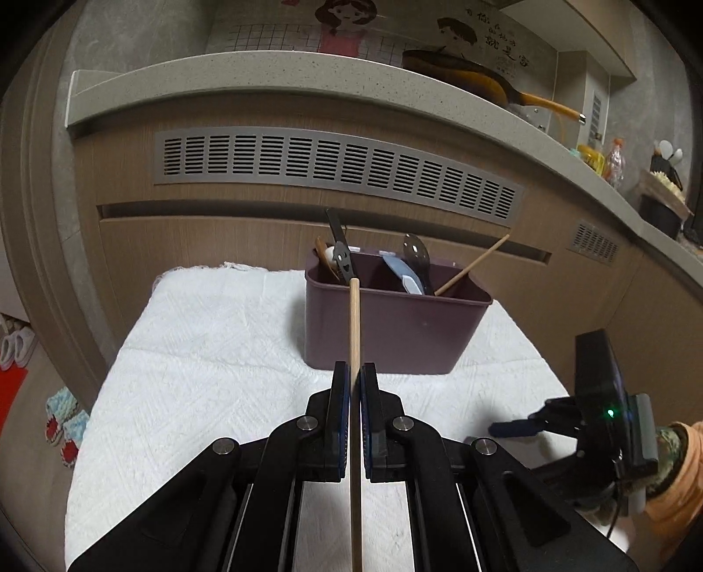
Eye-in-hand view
Say the depth of the spot at pixel x=498, y=317. Give it in centimeters. Use a full sentence.
The spot at pixel x=498, y=317 lies at roughly 43.0 cm from the camera.
Give me the depth of the spot at pixel x=264, y=398. Give it in centimeters. Use a full sentence.
The picture puts the spot at pixel x=264, y=398 at a depth of 23.4 cm.
Depth of the spot at pixel x=280, y=304 from the viewer, in centimeters? Use a full sentence.
The camera is separated from the spot at pixel x=280, y=304 by 35.5 cm.
For the spot at pixel x=162, y=250 and the spot at pixel x=342, y=384, whose distance to the camera is larger? Use a full sentence.
Of the spot at pixel x=162, y=250 and the spot at pixel x=342, y=384, the one with the larger depth is the spot at pixel x=162, y=250.
Tell me which of the spot at pixel x=173, y=192 and the spot at pixel x=128, y=312 sits nearer to the lens. Use a full sentence.
Out of the spot at pixel x=173, y=192 and the spot at pixel x=128, y=312, closest to the camera is the spot at pixel x=173, y=192.
